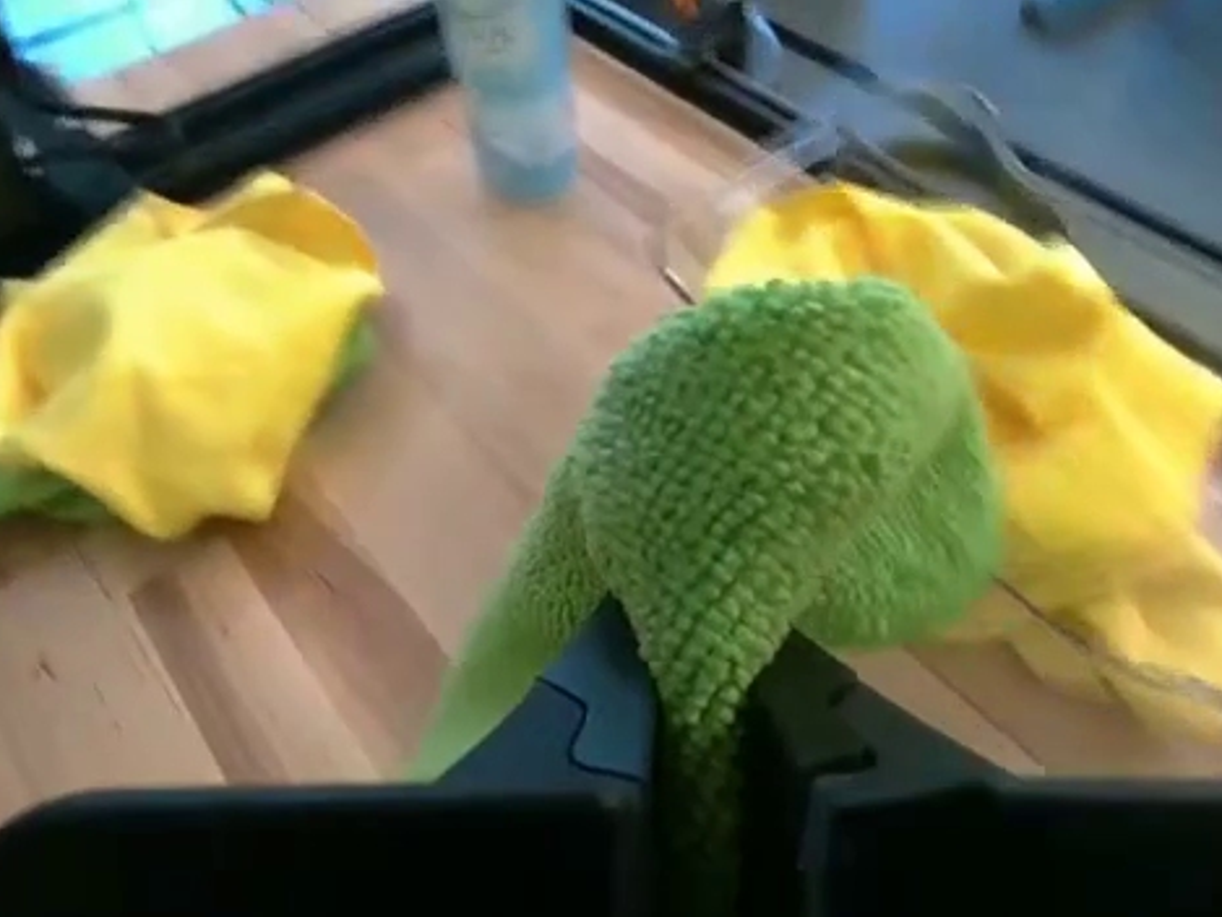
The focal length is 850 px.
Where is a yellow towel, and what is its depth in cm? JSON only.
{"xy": [136, 371], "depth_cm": 32.8}
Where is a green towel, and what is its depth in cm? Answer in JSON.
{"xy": [775, 504], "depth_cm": 8.5}
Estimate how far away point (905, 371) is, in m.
0.09
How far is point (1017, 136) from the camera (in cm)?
192.5
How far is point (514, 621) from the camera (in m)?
0.12
